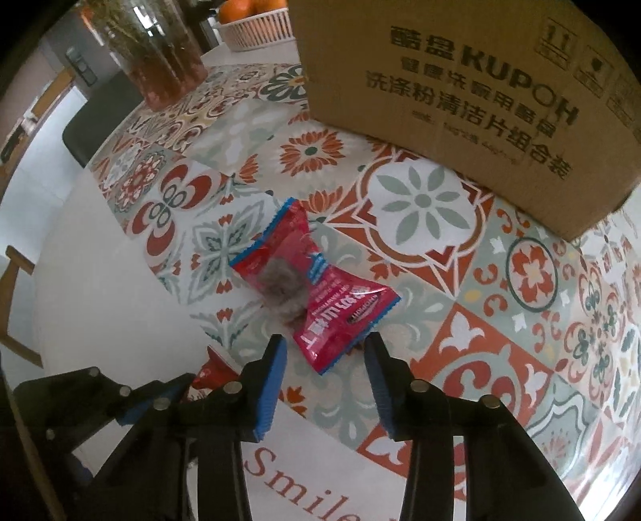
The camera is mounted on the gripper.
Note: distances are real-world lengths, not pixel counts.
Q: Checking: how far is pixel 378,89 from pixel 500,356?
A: Just about 17.8 centimeters.
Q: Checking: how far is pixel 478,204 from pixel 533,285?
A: Just about 6.7 centimeters.
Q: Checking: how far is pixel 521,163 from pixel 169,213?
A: Just about 26.8 centimeters.
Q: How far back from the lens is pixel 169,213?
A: It's about 18.2 centimeters away.
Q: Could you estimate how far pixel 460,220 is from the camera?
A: It's 14.1 centimeters away.
